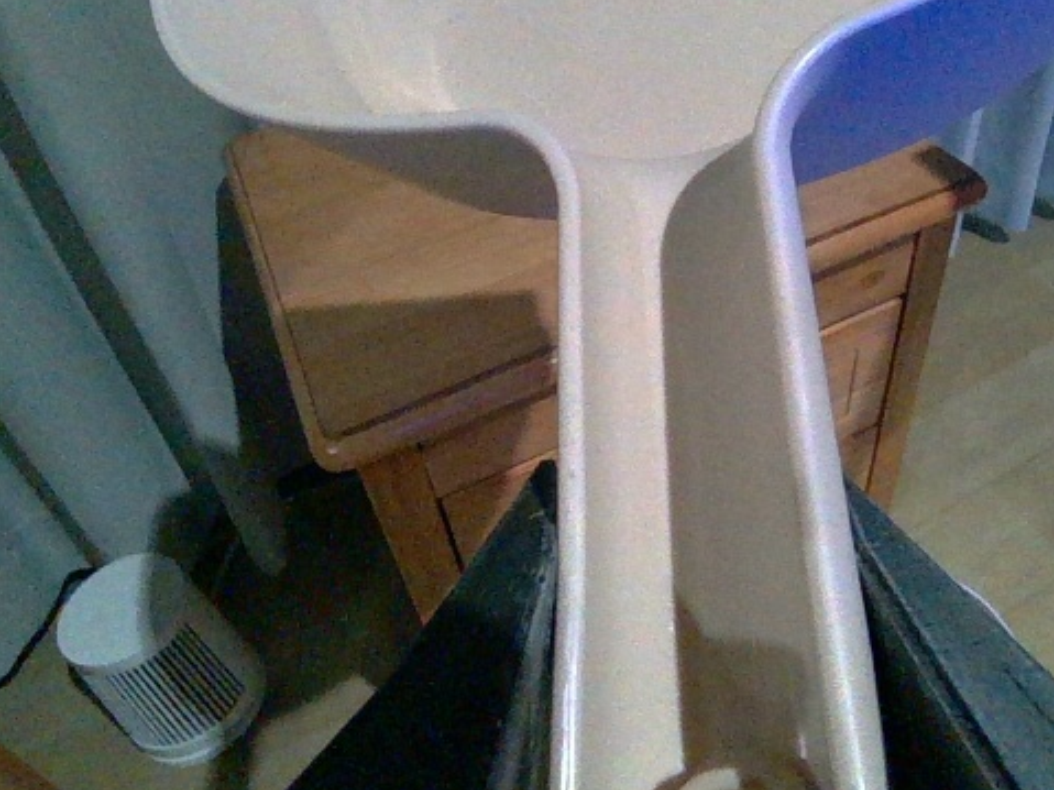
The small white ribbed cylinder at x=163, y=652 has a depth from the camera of 75 cm.
